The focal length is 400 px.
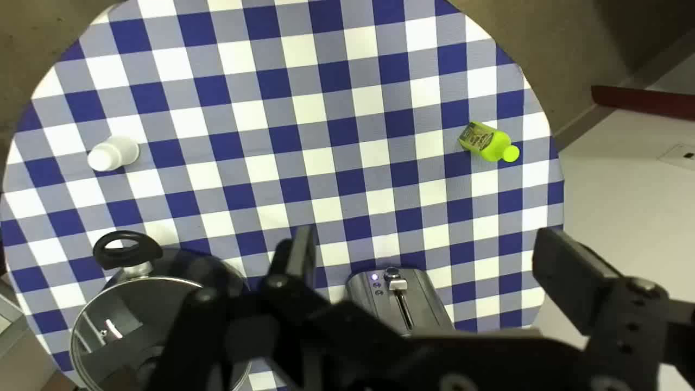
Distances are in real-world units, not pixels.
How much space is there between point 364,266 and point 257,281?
0.604 ft

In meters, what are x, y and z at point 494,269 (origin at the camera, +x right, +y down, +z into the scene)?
(0.263, 0.131, 0.708)

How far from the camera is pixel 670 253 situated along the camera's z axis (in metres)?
0.84

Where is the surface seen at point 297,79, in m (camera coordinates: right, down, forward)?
(-0.070, -0.167, 0.568)

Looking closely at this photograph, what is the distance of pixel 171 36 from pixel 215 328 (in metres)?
0.55

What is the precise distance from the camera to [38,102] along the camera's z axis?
548 millimetres

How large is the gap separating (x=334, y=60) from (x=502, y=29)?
969mm

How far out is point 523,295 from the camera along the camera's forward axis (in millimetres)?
734

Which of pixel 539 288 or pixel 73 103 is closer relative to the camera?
pixel 73 103

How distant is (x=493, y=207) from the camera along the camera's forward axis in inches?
26.25

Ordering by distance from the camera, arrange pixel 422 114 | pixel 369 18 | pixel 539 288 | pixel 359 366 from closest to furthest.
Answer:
pixel 359 366
pixel 369 18
pixel 422 114
pixel 539 288

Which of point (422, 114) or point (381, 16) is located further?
point (422, 114)

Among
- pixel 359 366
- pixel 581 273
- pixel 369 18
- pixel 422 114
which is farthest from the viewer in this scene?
pixel 422 114

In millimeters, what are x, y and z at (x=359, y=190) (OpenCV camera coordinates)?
(20, -9, 634)

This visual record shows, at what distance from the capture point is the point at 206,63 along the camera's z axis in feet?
1.80

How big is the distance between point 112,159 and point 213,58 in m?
0.19

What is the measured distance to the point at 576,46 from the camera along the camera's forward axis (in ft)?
4.41

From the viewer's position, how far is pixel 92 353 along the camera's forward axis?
569mm

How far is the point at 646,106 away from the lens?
1.22 m

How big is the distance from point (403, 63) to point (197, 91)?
29.5 cm

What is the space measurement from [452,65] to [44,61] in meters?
1.24

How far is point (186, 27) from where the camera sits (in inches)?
20.98
